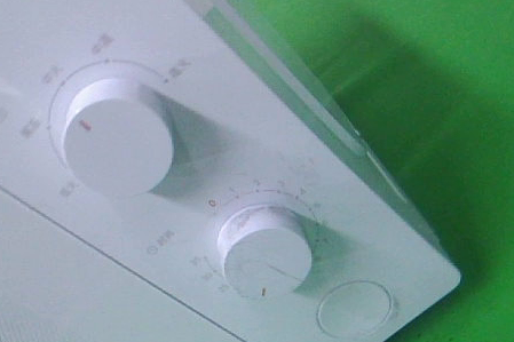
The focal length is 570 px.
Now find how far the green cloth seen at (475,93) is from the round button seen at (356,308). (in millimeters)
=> That's roughly 186 millimetres.
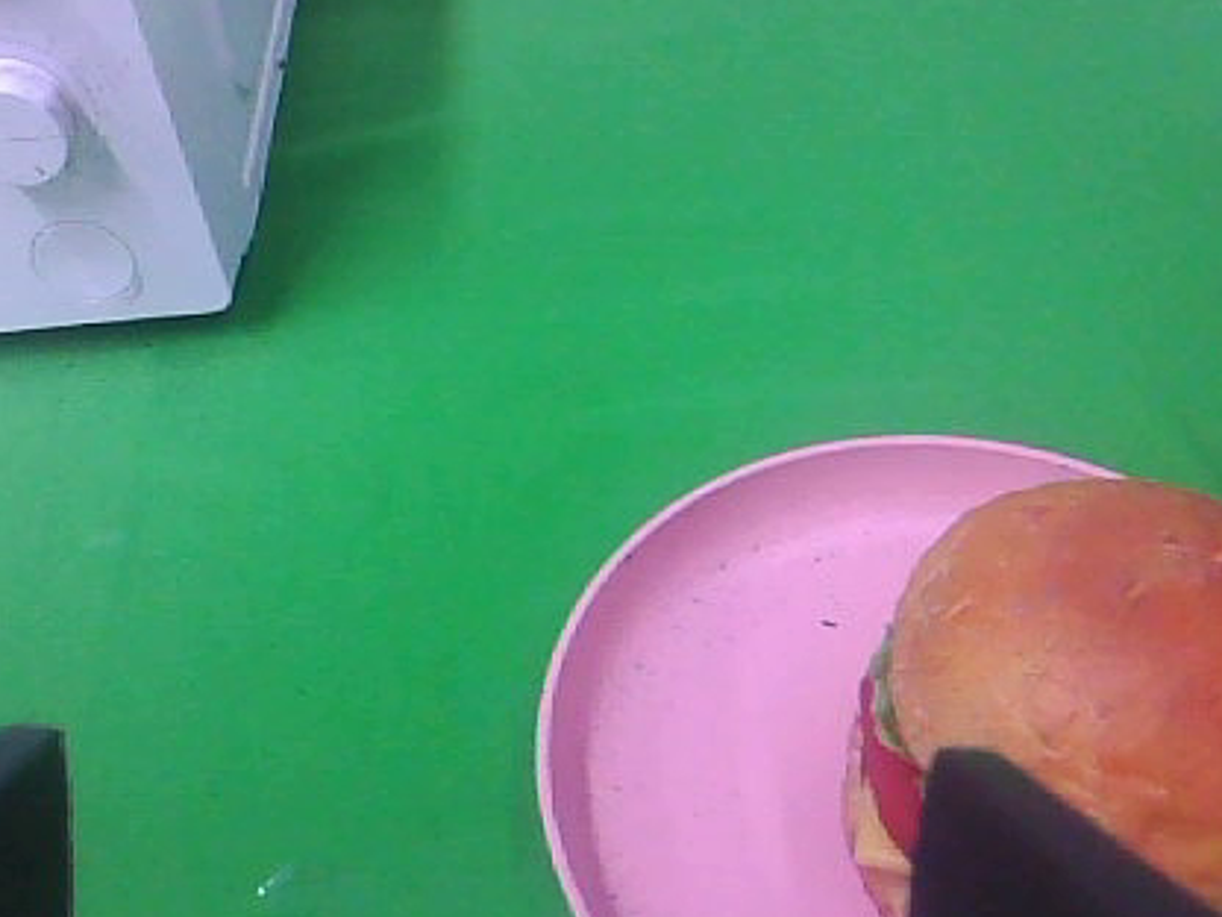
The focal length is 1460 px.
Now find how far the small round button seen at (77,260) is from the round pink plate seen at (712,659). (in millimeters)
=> That's roughly 258 millimetres.
